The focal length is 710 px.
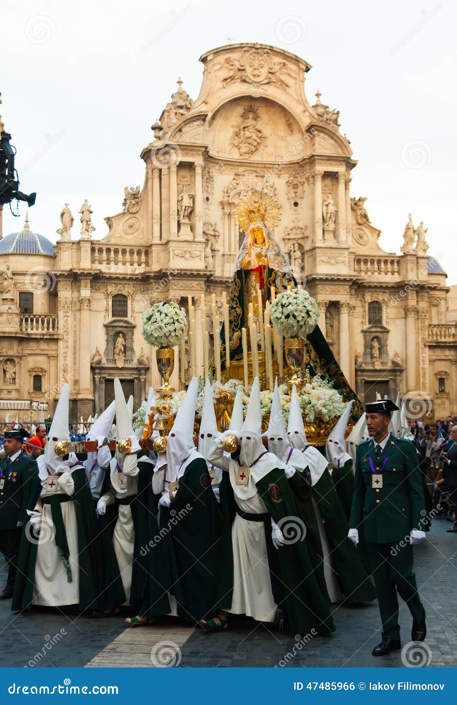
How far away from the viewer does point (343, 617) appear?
7.95 meters

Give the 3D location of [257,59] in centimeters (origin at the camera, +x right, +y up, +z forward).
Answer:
(153, 1554, 3775)

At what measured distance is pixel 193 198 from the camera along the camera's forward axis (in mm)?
36062

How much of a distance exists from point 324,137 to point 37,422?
21492 millimetres

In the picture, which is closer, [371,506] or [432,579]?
[371,506]

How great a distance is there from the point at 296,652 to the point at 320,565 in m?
1.15

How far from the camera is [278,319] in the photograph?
36.9 ft

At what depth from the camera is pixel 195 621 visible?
7.43 m

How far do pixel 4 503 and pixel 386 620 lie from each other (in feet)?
16.0

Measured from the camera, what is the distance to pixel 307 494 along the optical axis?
7.65m

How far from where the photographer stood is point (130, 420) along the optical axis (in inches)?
335

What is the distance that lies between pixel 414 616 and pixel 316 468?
2.12 metres

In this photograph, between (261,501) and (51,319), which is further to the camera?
(51,319)

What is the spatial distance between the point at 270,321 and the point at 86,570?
6.07 meters

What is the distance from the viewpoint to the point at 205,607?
7434 millimetres

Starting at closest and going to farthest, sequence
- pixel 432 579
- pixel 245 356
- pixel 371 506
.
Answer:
pixel 371 506 → pixel 432 579 → pixel 245 356

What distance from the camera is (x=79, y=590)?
26.6ft

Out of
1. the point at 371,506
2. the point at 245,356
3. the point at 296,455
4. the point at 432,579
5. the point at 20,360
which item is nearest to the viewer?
the point at 371,506

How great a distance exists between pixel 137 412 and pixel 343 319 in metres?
24.3

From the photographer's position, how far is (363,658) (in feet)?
21.2

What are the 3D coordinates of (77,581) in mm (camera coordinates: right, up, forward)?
(-1733, -2625, 8156)

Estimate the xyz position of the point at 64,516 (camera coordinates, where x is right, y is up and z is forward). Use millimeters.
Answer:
(-1913, -1906, 8273)

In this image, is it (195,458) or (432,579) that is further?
(432,579)
